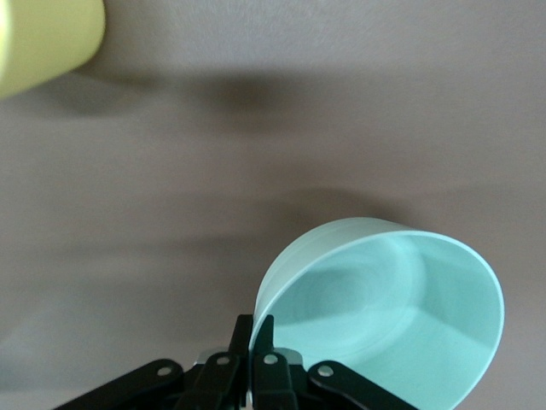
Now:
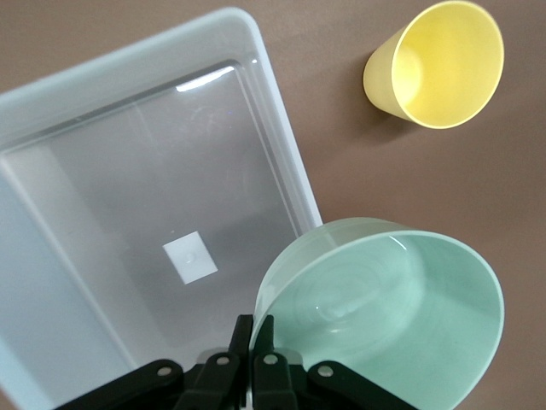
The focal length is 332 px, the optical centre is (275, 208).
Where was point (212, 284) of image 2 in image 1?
out of view
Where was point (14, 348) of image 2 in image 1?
out of view
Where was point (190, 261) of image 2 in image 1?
out of view
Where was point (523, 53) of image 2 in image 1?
[305, 52]
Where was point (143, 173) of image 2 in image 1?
out of view
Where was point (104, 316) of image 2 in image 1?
out of view
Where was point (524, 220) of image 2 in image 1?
hidden
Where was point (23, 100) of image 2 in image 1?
out of view
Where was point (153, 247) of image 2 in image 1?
out of view
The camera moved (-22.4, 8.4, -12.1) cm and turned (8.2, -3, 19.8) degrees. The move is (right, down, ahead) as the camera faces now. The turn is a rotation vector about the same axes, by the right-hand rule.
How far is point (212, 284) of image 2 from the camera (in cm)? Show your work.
Same point in image 1: out of view, so can't triangulate
Depth ≈ 32.8 cm
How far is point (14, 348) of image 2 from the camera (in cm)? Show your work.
Same point in image 1: out of view, so can't triangulate
Depth ≈ 26.9 cm
